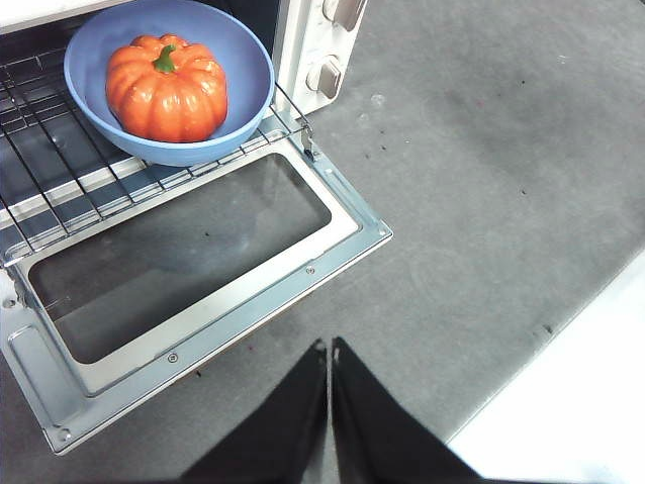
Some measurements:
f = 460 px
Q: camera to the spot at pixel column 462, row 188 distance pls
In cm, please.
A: about 50.2 centimeters
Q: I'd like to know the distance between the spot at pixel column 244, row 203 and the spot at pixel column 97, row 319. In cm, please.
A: about 15.8 centimeters
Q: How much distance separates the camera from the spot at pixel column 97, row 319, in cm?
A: about 35.9 centimeters
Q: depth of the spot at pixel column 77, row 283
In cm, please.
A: about 36.8 centimeters
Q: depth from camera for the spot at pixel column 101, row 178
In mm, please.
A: about 376 millimeters
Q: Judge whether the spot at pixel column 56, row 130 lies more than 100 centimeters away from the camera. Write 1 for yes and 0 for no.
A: 0
